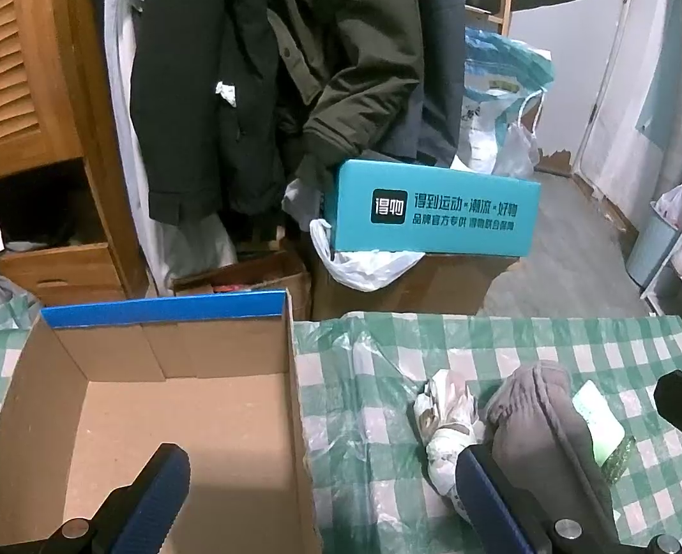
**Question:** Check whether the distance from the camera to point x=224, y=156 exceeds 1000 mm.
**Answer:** no

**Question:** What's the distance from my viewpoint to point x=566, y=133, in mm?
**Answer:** 1602 mm

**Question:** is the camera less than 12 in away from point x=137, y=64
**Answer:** no

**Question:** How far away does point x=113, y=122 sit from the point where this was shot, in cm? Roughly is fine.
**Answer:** 64 cm

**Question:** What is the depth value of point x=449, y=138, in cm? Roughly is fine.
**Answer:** 55 cm

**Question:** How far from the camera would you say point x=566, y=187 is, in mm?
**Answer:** 1667 mm

